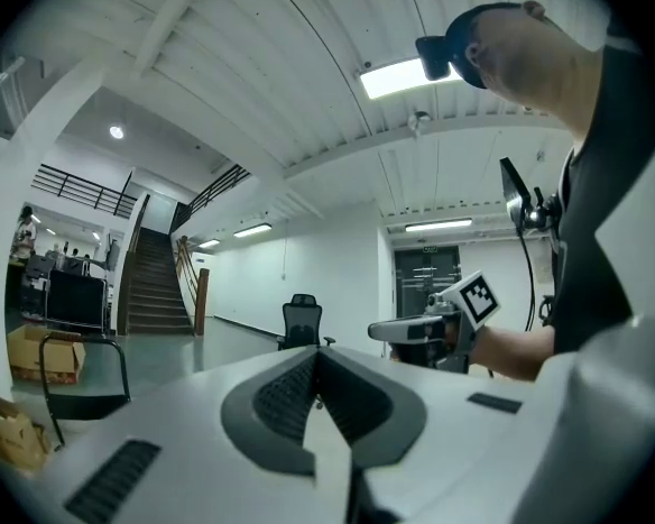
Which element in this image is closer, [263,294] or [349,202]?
[349,202]

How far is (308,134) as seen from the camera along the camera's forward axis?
1600 mm

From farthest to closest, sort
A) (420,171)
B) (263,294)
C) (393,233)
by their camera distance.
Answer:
(393,233) > (263,294) > (420,171)

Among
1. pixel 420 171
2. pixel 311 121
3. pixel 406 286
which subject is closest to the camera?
pixel 311 121

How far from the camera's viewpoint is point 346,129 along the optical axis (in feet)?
5.04

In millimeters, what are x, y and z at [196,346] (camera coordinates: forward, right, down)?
(2026, -1991, 1301)

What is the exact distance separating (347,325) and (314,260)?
1.30 m

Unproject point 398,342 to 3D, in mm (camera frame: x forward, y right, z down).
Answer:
(212, 99, 111)

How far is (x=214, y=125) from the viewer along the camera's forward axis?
48.81 inches

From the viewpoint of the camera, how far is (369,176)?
228.0cm

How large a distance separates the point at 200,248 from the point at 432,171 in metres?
6.40

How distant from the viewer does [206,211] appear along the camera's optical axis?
3402 mm

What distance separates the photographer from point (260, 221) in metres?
3.82

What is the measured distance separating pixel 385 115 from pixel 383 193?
141.1 cm

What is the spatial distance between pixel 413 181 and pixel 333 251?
172.6 cm

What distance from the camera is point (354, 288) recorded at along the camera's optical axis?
2666 mm

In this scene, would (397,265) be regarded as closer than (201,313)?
No

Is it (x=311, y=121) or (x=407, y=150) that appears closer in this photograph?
(x=311, y=121)

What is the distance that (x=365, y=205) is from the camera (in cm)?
288.2

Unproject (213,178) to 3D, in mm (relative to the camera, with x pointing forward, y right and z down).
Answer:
(5885, -4767, -3547)

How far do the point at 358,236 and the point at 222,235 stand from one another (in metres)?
4.07

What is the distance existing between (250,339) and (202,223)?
2.94m

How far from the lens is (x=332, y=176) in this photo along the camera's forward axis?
230.7 centimetres
